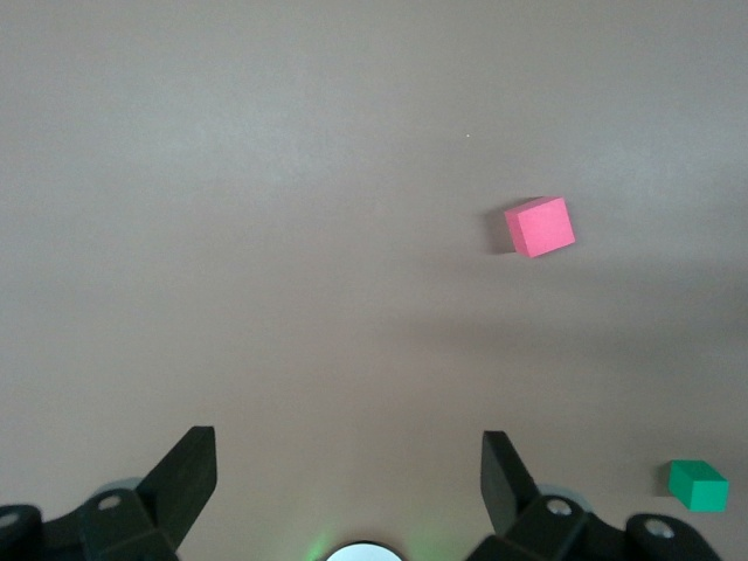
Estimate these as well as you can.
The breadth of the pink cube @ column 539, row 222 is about 0.071 m.
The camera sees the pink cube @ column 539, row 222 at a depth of 0.558 m.
